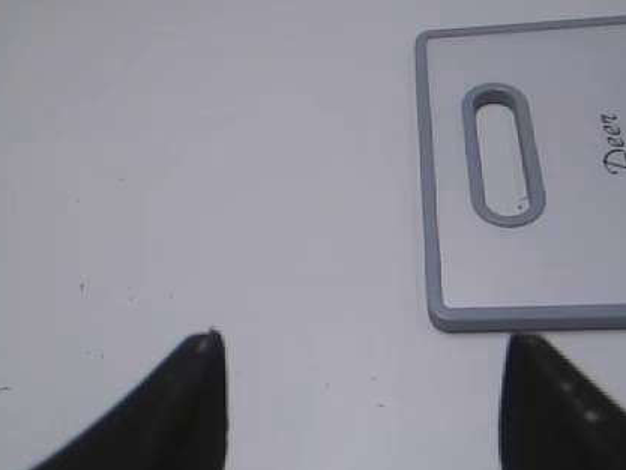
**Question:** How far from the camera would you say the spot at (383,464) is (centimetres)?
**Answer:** 33.4

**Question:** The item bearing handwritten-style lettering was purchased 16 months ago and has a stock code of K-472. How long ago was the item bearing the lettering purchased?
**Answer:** 16 months ago

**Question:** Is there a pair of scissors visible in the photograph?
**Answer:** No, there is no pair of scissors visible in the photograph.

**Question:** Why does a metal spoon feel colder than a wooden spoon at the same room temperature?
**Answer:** Metal conducts heat away from the hand more quickly than wood does.

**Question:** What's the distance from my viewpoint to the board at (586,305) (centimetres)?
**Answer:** 35.8

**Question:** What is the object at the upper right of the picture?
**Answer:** A white board with grey edging

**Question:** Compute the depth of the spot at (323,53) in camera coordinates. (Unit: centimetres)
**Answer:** 50.9

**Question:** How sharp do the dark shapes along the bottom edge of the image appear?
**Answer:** Blurred and out of focus

